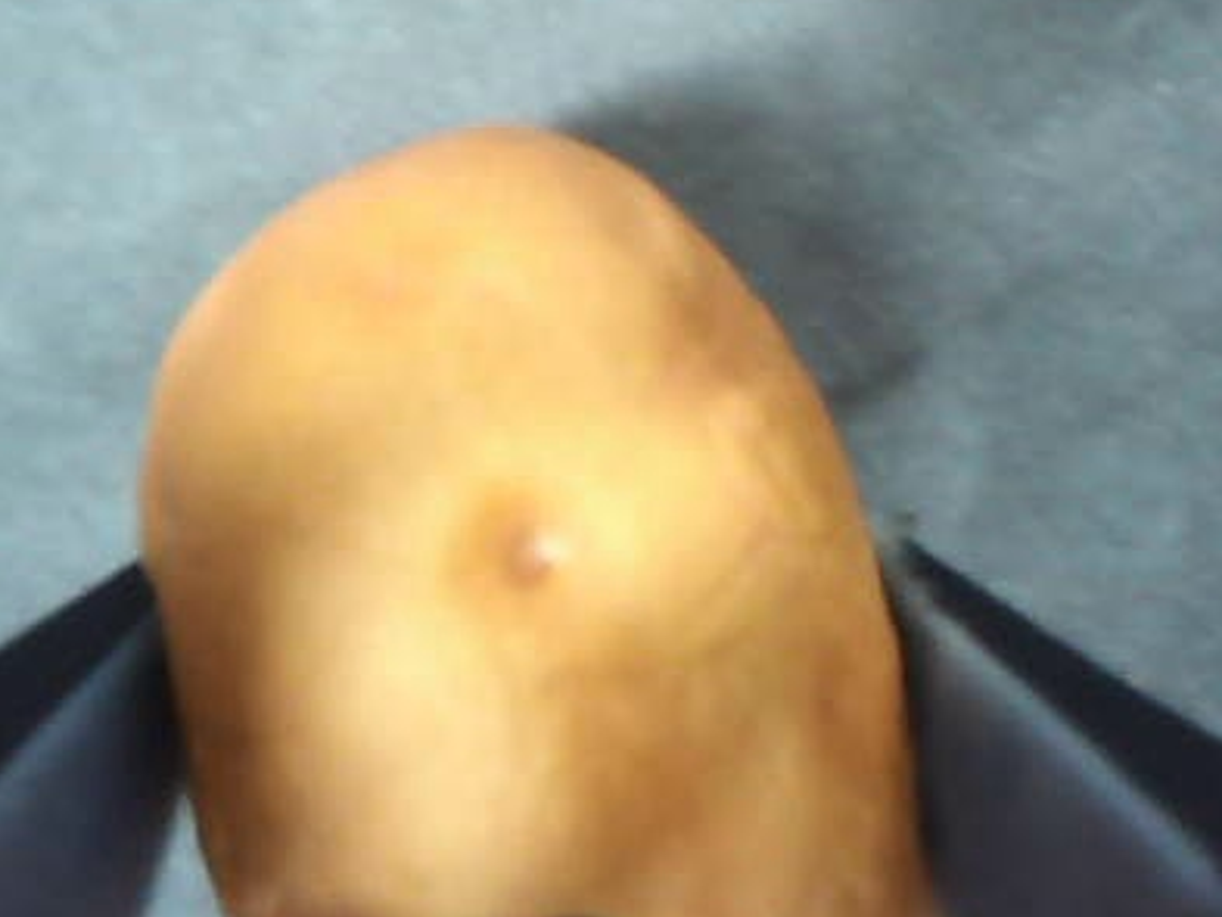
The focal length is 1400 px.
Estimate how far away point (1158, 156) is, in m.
0.144
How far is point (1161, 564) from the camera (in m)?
0.146
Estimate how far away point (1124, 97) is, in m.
0.143
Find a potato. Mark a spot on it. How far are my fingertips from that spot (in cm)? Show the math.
Where the fingertips would meet: pixel (558, 567), depth ~ 13.4 cm
Potato: pixel (527, 626), depth ~ 8.9 cm
Forward = object depth - fingertip depth = 8.9 - 13.4 = -4.5 cm
Right of the fingertips ~ -0.2 cm
Down from the fingertips ~ -0.5 cm
Total distance = sqrt(forward**2 + right**2 + down**2) = sqrt((-4.5)**2 + (-0.2)**2 + (-0.5)**2) = 4.5 cm
